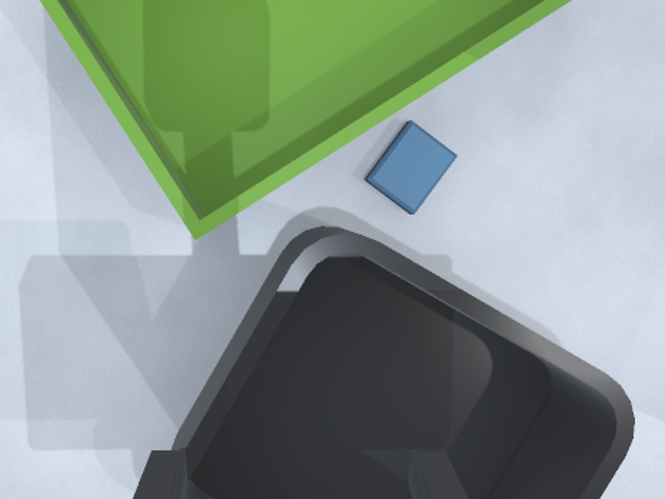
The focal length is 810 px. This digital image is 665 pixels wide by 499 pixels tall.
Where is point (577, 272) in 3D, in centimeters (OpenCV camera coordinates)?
(8.5, 0.8, 28.9)

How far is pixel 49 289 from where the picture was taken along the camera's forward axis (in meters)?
0.268

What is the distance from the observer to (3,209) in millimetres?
265

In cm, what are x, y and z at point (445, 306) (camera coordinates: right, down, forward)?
(3.9, 2.0, 28.1)

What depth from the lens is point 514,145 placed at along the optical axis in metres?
0.283

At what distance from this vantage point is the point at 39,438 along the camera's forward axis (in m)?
0.271

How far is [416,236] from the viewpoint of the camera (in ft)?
0.924

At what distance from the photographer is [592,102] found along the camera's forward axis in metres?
0.285

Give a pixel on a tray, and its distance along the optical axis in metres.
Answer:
(288, 32), 0.269 metres

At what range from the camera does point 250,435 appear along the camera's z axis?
276 millimetres

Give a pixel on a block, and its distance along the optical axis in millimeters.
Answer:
(411, 168), 269 millimeters

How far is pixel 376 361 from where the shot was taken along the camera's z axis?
0.918 ft

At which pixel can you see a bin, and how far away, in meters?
(352, 426), 0.280 meters
